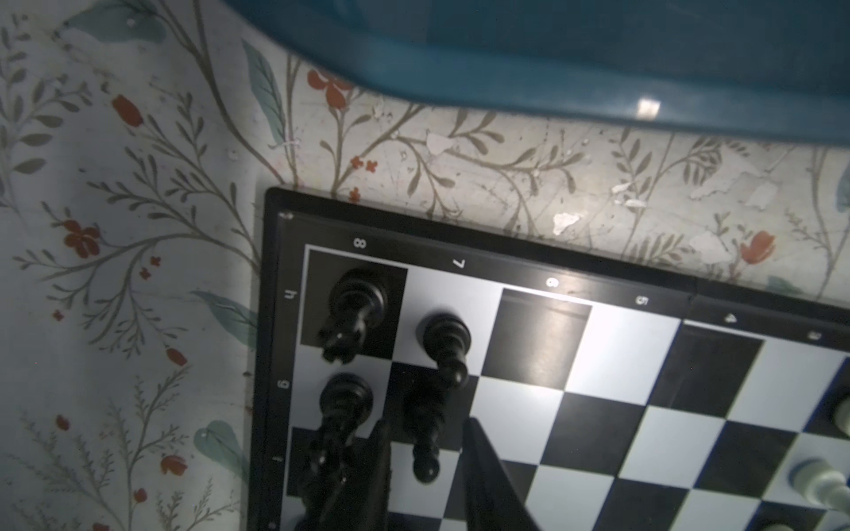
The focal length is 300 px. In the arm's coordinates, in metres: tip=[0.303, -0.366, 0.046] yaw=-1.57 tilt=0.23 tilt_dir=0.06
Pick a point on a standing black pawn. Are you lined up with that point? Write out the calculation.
Standing black pawn: pixel (425, 441)
Where the gripper would land: (422, 438)
Gap right in the picture ≈ 0.001 m
Gap up in the picture ≈ -0.001 m
Picture right, in the arm's axes = (cos(yaw), sin(yaw)) = (cos(-1.57), sin(-1.57)) = (0.001, -1.000)
Picture up, in the arm's axes = (-sin(yaw), cos(yaw)) = (1.000, 0.001)
Move = gap right * picture right + gap up * picture up = 0.001 * (0.001, -1.000) + (-0.001) * (1.000, 0.001) = (-0.001, -0.001) m
Target = tip + move = (0.303, -0.366) + (-0.001, -0.001) = (0.302, -0.367) m
Distance to move = sqrt((-0.001)^2 + (-0.001)^2) = 0.001 m
Lined up (within 0.02 m)? 0.001 < 0.02, so yes
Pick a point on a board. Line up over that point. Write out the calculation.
Board: pixel (536, 340)
Where the gripper would land: (422, 438)
Gap right in the picture ≈ 0.039 m
Gap up in the picture ≈ 0.024 m
Picture right, in the arm's axes = (cos(yaw), sin(yaw)) = (cos(-1.57), sin(-1.57)) = (0.001, -1.000)
Picture up, in the arm's axes = (-sin(yaw), cos(yaw)) = (1.000, 0.001)
Move = gap right * picture right + gap up * picture up = 0.039 * (0.001, -1.000) + 0.024 * (1.000, 0.001) = (0.024, -0.039) m
Target = tip + move = (0.303, -0.366) + (0.024, -0.039) = (0.327, -0.405) m
Distance to move = sqrt(0.024^2 + (-0.039)^2) = 0.046 m
Lined up to begin with (within 0.02 m)? 0.046 >= 0.02, so no
